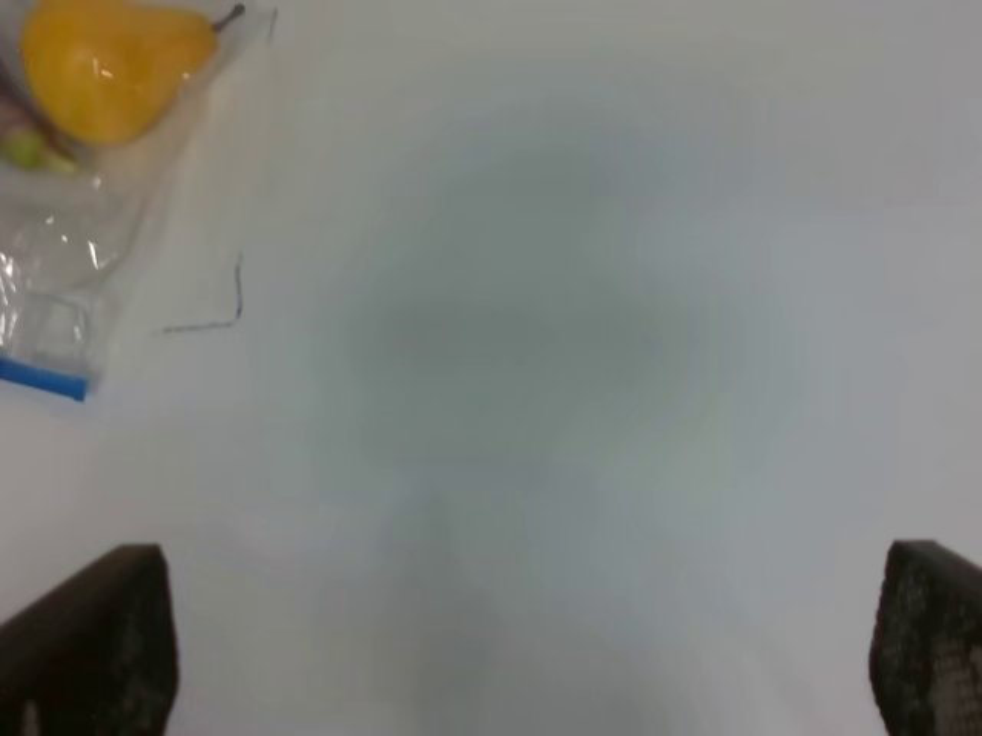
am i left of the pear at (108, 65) no
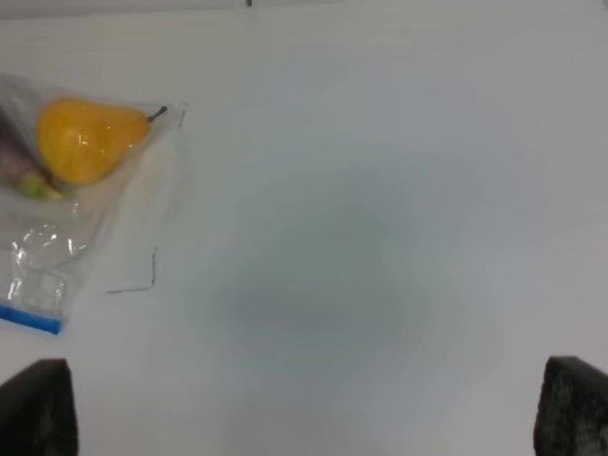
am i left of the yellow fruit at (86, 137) no
